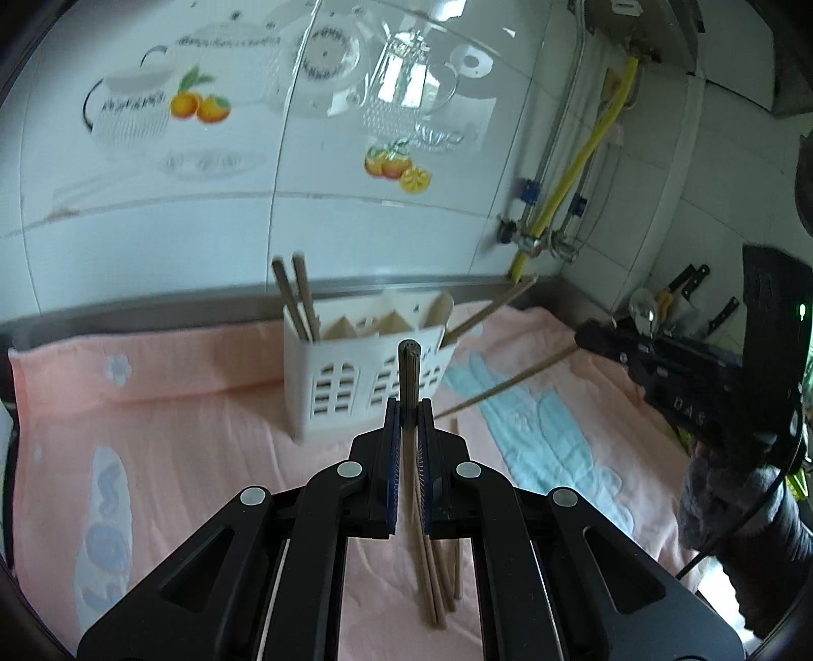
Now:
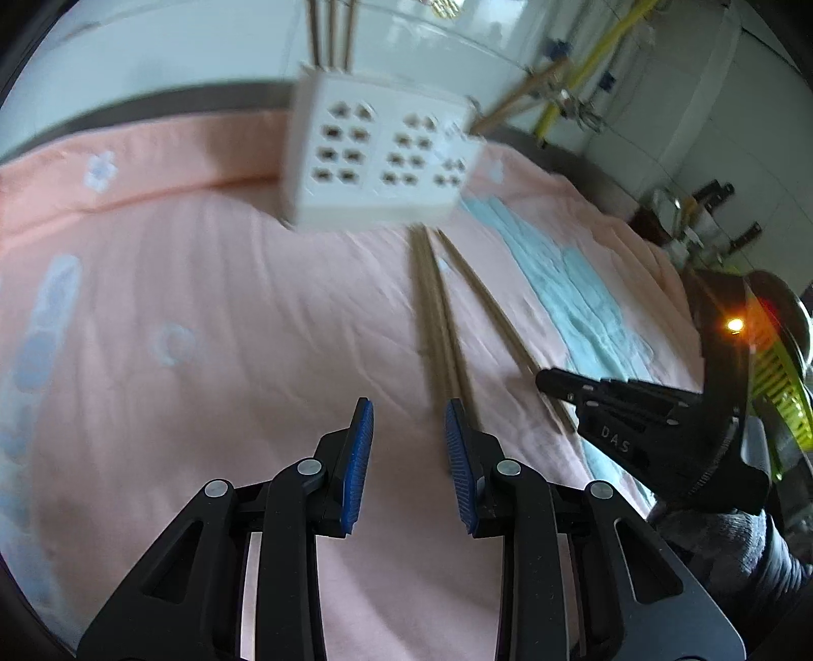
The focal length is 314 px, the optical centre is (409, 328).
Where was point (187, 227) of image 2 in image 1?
[212, 442]
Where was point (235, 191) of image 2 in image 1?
[245, 397]
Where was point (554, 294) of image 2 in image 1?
[524, 463]
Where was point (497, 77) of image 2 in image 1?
[470, 236]
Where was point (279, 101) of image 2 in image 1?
[269, 313]
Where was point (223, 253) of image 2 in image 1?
[251, 475]
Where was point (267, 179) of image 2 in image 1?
[271, 384]
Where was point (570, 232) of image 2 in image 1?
[546, 373]
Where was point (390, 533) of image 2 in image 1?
[395, 660]
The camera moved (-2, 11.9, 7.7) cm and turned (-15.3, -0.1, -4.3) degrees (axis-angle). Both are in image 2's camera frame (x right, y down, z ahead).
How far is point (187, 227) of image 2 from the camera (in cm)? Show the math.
In image 1: (212, 442)
Lens distortion: too large to triangulate
Depth ≈ 21.4 cm
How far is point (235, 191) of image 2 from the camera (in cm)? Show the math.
In image 1: (245, 397)
Lens distortion: too large to triangulate
Depth ≈ 26.3 cm
